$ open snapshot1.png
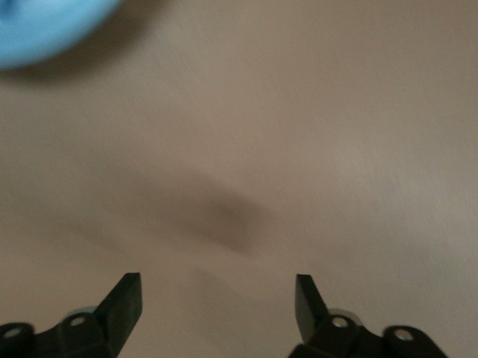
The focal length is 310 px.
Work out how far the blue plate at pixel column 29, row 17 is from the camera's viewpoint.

Around 16.4 centimeters

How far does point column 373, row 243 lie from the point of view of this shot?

Around 19.3 centimeters

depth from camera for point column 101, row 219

Around 19.2 centimeters

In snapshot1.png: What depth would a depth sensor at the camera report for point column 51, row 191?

Around 18.9 centimeters

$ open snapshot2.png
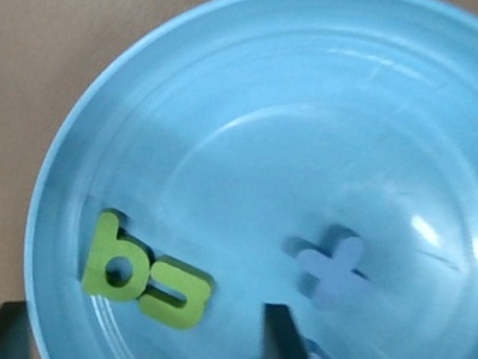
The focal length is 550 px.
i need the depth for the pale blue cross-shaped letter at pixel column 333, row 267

Around 20.6 centimeters

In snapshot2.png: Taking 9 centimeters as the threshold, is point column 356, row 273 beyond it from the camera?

Yes

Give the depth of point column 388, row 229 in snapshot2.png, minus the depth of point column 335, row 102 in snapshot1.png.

2.9 centimeters

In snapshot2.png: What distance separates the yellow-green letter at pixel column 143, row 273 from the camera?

Around 20.5 centimeters

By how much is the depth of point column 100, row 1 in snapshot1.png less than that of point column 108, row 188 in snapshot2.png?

5.3 centimeters

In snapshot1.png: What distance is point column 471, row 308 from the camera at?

Around 20.0 centimeters

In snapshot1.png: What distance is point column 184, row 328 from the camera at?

Around 20.4 centimeters

